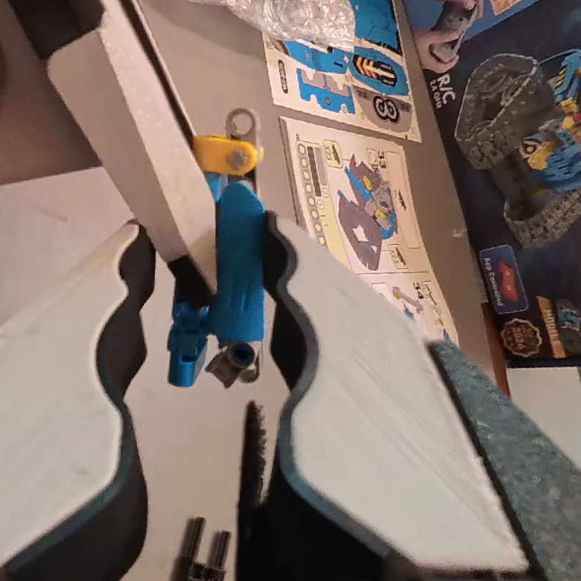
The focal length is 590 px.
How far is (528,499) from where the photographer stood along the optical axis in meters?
0.075

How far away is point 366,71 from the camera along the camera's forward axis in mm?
434

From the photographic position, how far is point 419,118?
481 millimetres

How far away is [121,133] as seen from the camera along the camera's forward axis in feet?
0.368

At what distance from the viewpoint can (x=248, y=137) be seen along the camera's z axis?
146mm

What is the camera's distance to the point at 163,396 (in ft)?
0.824

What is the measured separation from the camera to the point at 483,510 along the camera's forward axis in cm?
7.3

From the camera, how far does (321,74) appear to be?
1.280 feet

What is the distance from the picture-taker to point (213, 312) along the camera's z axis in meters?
0.146
